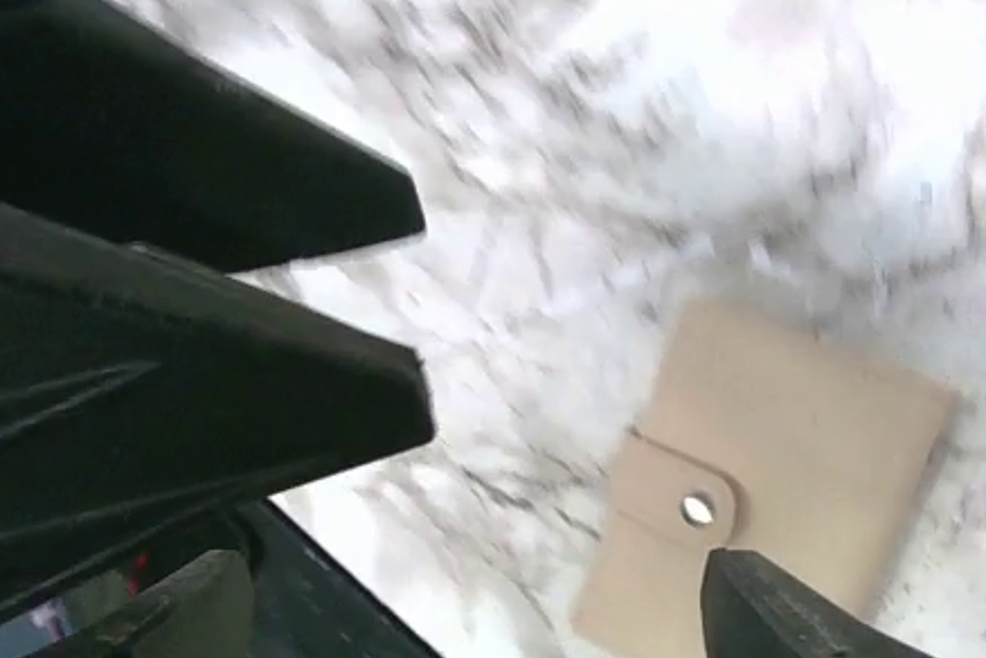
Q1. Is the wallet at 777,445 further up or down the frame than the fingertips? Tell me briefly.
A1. The wallet at 777,445 is further up in the frame.

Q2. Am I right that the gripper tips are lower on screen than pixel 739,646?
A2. No.

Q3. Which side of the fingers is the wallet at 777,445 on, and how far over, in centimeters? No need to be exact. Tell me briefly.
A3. The side-to-side move that centers the gripper on the wallet at 777,445 is 7 centimeters right.

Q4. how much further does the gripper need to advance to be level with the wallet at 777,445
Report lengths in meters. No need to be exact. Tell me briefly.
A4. The gripper's remaining advance to be level with the wallet at 777,445 is 0.08 meters.

